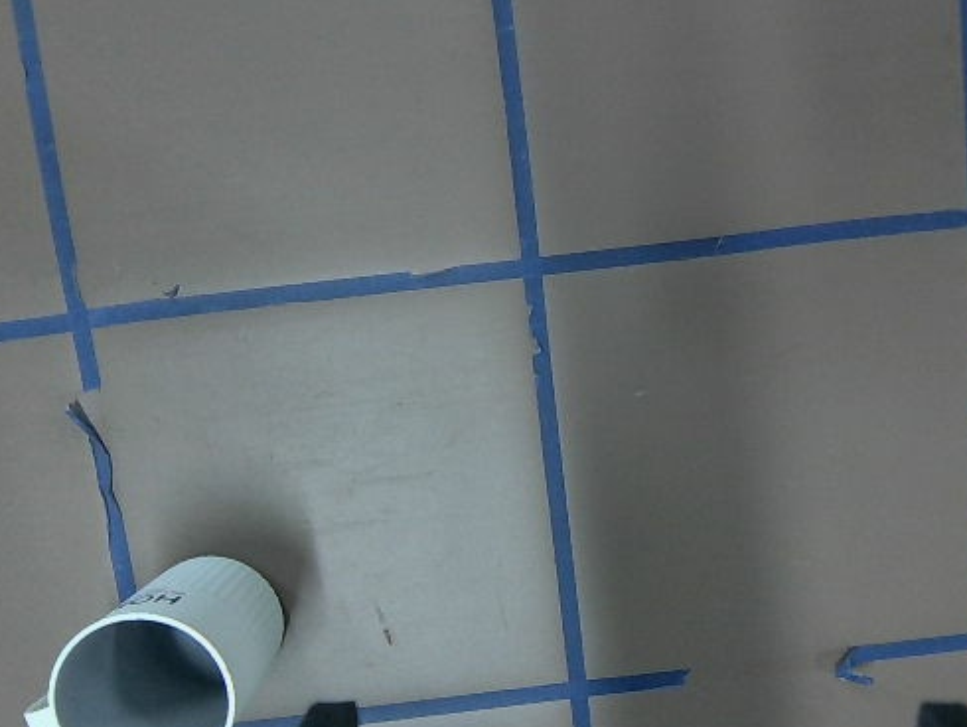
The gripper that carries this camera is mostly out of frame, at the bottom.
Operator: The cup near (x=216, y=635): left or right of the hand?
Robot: left
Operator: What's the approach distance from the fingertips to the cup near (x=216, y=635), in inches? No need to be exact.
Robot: 10 inches
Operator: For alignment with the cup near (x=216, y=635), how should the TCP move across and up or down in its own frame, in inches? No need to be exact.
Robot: left by 7 inches, down by 3 inches
